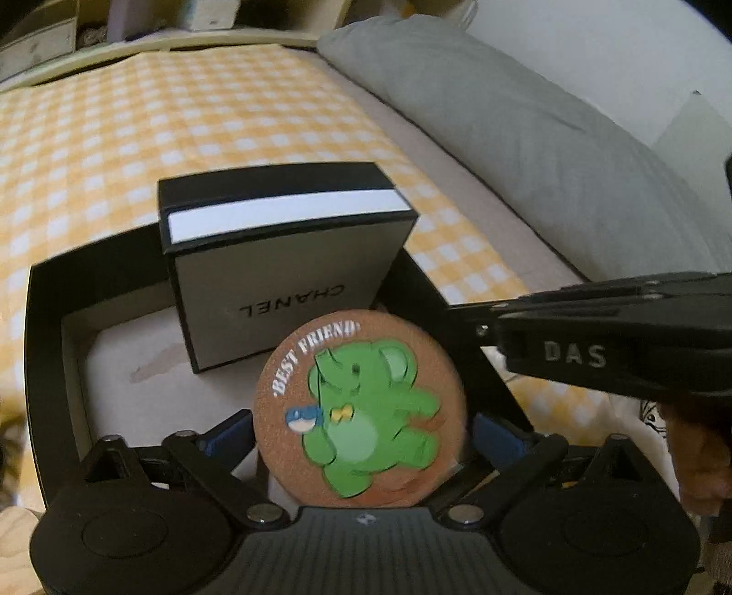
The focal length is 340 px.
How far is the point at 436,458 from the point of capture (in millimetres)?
125

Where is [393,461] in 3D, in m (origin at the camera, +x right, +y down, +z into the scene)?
(0.011, 0.048, 0.123)

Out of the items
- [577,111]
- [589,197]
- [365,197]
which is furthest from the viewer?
[577,111]

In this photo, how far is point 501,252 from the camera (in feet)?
1.135

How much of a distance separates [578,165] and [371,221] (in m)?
0.375

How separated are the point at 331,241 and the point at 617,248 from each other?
36.9 cm

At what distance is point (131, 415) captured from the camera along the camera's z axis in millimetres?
145

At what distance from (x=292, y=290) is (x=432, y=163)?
342 mm

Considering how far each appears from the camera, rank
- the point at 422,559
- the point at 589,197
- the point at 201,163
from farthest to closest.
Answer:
1. the point at 589,197
2. the point at 201,163
3. the point at 422,559

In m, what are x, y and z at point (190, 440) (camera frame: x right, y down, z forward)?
(-0.053, 0.032, 0.091)

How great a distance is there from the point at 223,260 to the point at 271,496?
0.371 feet

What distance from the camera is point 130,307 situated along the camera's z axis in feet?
0.530

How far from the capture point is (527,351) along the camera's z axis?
99 millimetres

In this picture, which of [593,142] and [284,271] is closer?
[284,271]

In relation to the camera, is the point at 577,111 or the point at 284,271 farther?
the point at 577,111

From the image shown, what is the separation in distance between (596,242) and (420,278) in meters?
0.309

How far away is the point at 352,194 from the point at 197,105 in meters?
0.307

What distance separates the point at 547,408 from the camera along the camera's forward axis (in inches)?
9.52

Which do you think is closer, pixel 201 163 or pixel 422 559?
pixel 422 559

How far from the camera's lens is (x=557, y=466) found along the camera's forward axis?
0.079 metres

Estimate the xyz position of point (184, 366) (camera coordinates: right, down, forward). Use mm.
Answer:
(-100, 18, 170)

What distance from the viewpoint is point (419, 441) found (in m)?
0.126

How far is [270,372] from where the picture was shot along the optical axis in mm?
136
